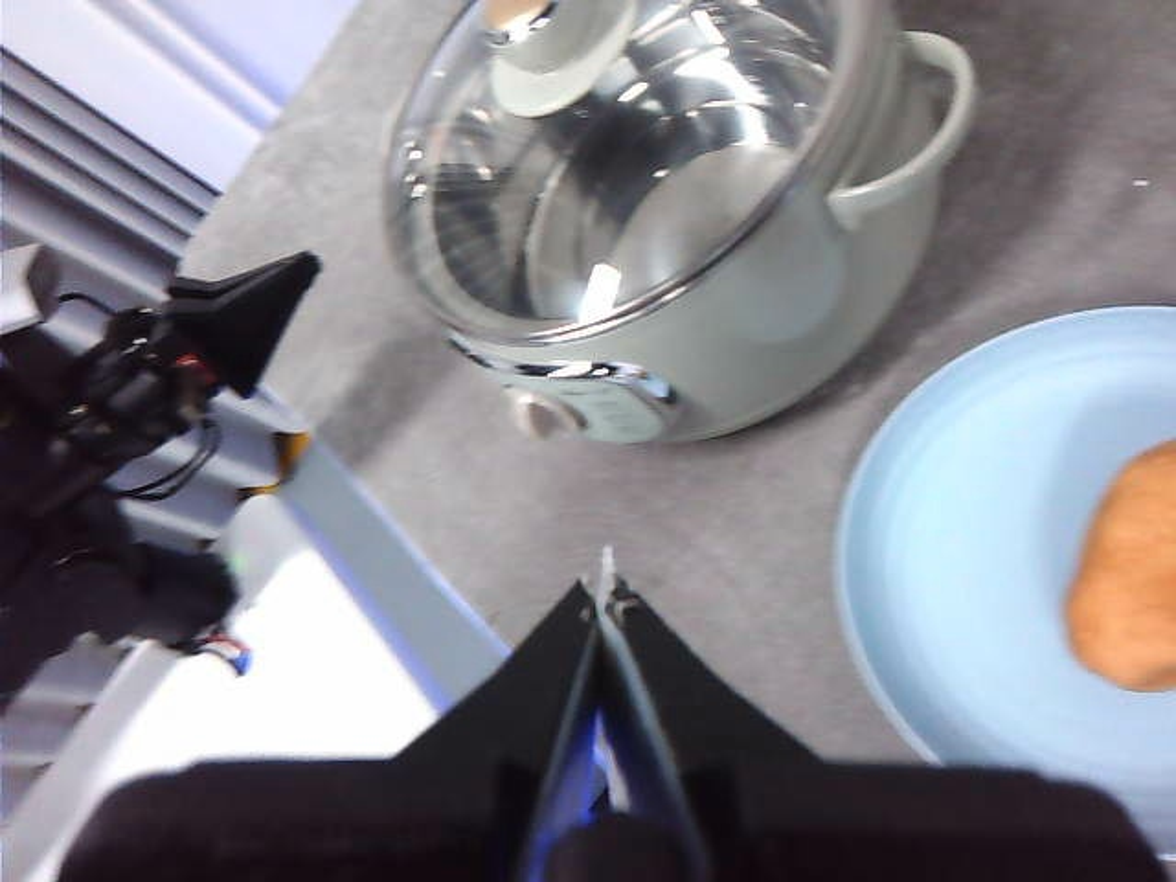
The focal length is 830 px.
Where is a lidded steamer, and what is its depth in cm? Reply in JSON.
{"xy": [735, 276], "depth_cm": 31.1}
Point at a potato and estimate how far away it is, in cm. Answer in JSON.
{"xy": [1130, 572], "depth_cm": 27.0}
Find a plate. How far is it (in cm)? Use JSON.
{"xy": [956, 554], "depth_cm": 34.6}
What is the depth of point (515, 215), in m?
0.467
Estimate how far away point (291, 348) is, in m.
0.654
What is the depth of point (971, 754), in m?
0.313
